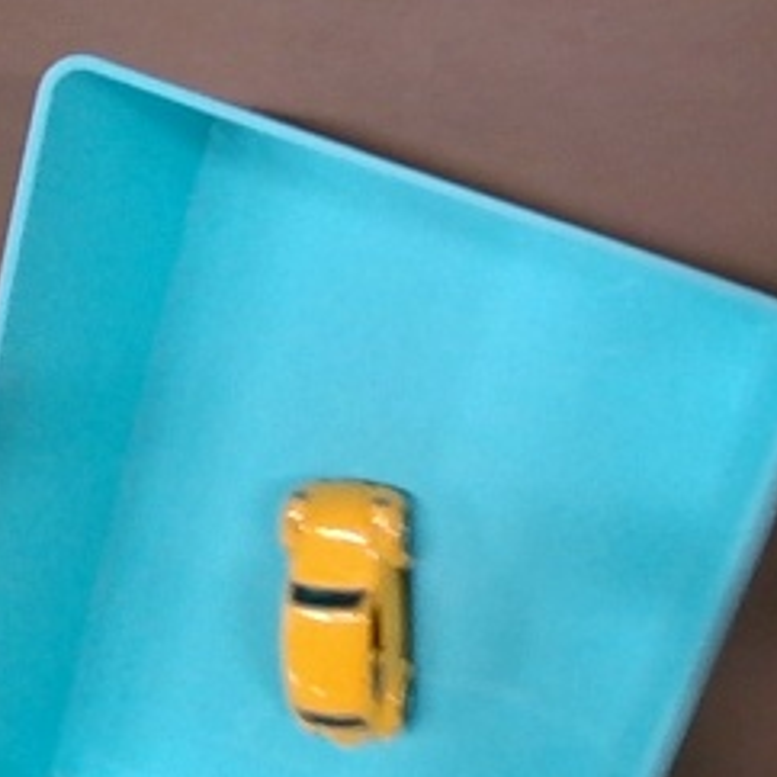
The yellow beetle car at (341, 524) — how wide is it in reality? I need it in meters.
0.046
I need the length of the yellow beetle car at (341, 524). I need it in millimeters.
102
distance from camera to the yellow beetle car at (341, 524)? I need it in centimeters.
46.6
